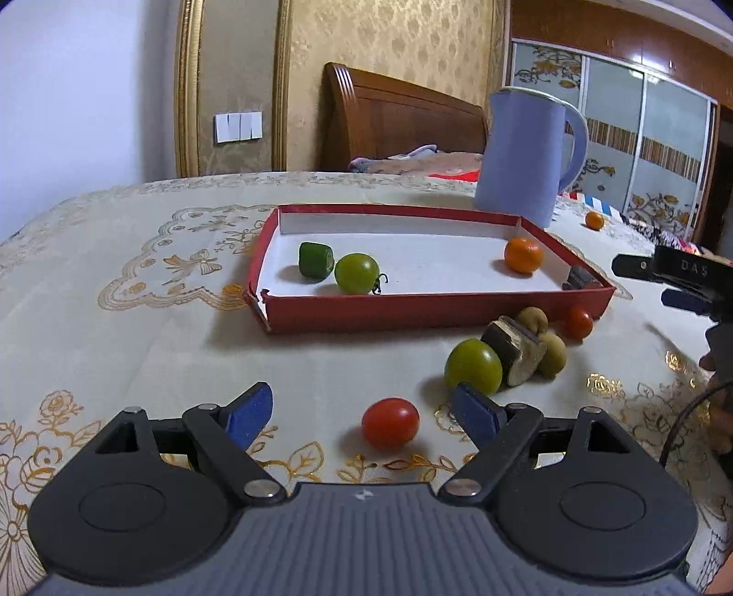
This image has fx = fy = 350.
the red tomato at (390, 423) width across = 28 mm
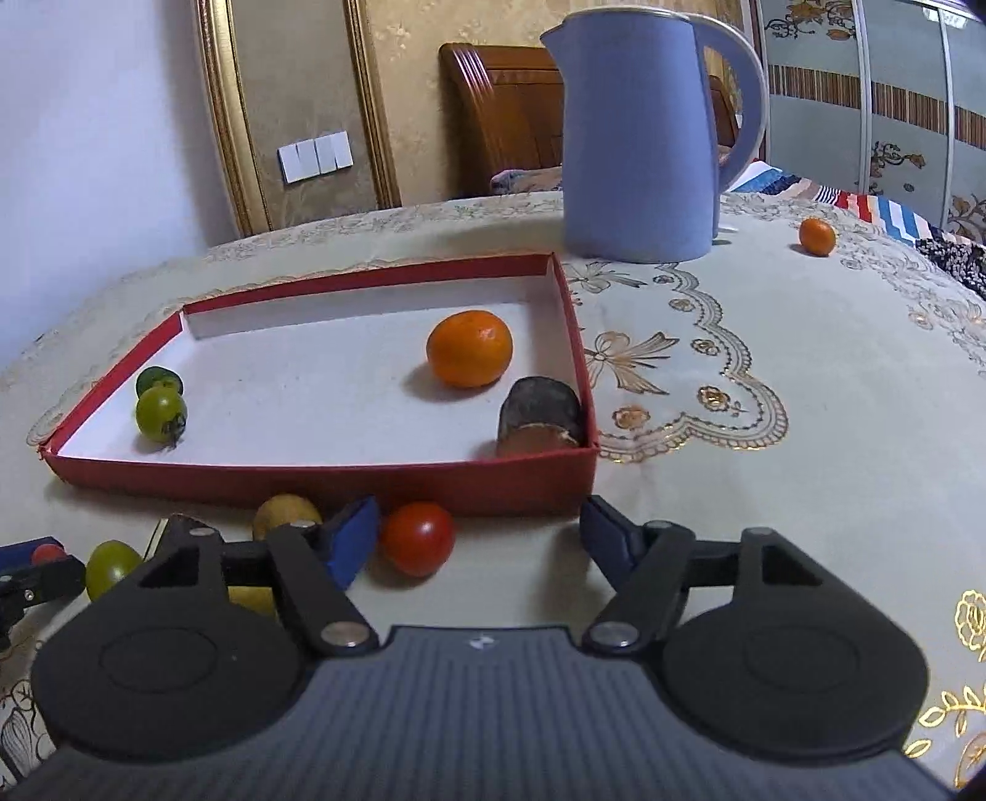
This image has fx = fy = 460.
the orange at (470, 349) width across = 43 mm
